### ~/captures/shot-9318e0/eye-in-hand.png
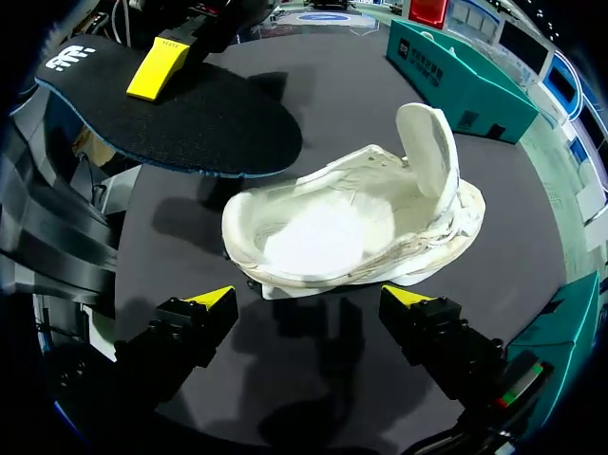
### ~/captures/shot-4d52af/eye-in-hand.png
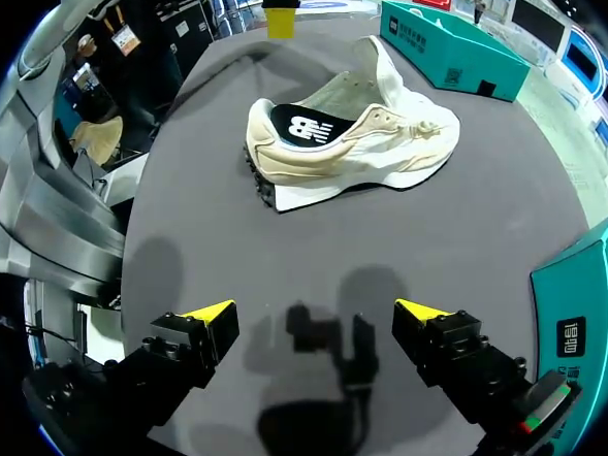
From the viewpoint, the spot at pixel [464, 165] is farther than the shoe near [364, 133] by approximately 7.5 centimetres.
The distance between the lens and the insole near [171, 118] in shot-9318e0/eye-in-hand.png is 7.9 centimetres.
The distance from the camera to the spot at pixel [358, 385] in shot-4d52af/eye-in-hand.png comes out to 17.7 centimetres.
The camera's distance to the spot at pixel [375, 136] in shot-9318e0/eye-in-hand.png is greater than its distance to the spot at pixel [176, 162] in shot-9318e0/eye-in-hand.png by 20.8 centimetres.
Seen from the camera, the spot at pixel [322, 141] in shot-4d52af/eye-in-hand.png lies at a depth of 21.6 centimetres.
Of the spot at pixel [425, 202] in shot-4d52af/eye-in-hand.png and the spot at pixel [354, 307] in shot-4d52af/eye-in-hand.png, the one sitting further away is the spot at pixel [425, 202] in shot-4d52af/eye-in-hand.png.
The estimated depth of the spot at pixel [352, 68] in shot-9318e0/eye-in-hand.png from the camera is 39.0 centimetres.
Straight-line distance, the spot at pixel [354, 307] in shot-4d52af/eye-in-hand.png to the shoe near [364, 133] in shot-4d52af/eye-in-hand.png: 17.1 centimetres.
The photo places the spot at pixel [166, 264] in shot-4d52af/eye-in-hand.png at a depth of 25.6 centimetres.
